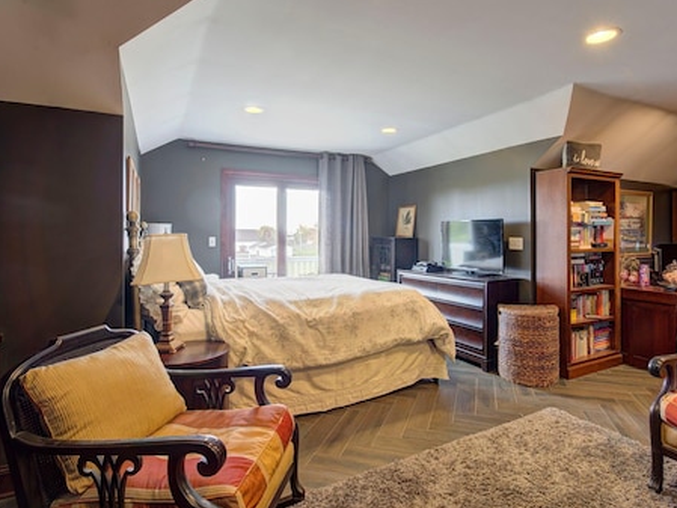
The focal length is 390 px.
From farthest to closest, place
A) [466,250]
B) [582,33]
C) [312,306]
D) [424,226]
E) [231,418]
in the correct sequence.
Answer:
1. [424,226]
2. [466,250]
3. [312,306]
4. [582,33]
5. [231,418]

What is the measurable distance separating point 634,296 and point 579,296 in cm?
62

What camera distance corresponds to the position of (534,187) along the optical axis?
3.74 m

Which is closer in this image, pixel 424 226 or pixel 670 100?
pixel 670 100

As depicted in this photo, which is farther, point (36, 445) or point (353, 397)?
point (353, 397)

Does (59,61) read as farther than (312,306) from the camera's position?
No

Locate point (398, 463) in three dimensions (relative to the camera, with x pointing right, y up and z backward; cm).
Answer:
(34, -115, -221)

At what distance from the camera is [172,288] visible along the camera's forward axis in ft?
8.64

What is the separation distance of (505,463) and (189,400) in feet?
5.61

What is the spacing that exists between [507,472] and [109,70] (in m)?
2.93

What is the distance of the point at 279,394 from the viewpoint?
2.85m

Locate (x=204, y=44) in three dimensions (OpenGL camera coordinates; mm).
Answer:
(-805, 1279, -2397)

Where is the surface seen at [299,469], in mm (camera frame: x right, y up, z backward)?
(-203, -1180, -2243)

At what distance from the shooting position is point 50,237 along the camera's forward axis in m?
2.18

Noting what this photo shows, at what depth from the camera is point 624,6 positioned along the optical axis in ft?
6.04

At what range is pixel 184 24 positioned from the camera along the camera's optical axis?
2080 mm

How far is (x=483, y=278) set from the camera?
3850mm

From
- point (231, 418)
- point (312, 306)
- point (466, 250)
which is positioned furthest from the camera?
point (466, 250)

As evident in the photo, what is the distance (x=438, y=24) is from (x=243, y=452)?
2262 mm

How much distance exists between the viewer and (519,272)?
3.88m

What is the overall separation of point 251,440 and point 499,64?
2673 millimetres

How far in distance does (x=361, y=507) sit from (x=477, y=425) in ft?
3.66

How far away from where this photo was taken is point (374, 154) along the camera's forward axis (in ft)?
18.4
